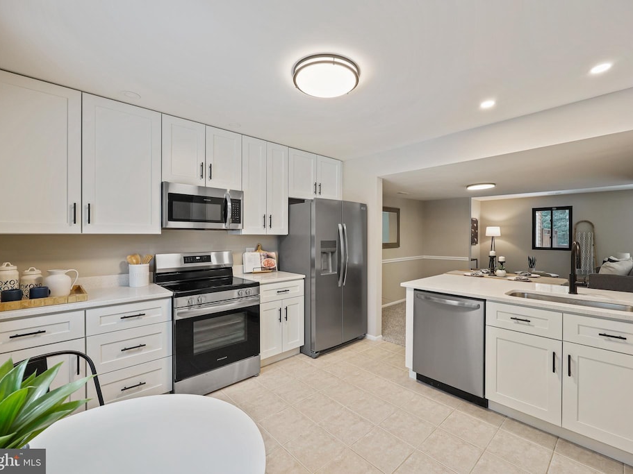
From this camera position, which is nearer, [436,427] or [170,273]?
[436,427]

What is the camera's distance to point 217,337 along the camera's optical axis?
108 inches

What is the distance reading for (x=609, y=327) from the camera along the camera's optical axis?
5.96 feet

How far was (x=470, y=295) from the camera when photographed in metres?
2.41

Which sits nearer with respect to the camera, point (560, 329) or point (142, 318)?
point (560, 329)

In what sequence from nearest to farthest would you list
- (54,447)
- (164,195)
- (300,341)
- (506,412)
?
(54,447)
(506,412)
(164,195)
(300,341)

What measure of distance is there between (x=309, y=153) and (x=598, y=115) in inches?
109

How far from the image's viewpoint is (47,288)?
2145 millimetres

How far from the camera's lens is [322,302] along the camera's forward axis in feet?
11.4

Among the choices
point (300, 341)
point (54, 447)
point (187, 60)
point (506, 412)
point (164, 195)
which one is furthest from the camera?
point (300, 341)

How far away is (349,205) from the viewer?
3.73 metres

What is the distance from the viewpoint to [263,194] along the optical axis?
344cm

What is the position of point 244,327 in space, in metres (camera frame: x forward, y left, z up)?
(2.93, 0.69, -0.86)

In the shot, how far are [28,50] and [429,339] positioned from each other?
350cm

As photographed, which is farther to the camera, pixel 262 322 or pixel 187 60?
pixel 262 322

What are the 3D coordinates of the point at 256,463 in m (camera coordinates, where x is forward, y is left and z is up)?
(0.88, 0.17, -0.65)

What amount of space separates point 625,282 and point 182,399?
4.81m

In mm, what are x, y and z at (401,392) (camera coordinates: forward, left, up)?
(2674, -757, -1372)

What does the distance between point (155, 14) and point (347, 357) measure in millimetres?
3323

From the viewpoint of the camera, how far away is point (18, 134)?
7.00 feet

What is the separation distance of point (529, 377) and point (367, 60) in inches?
95.7

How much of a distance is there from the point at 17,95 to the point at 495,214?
8.60m

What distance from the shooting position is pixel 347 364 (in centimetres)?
326
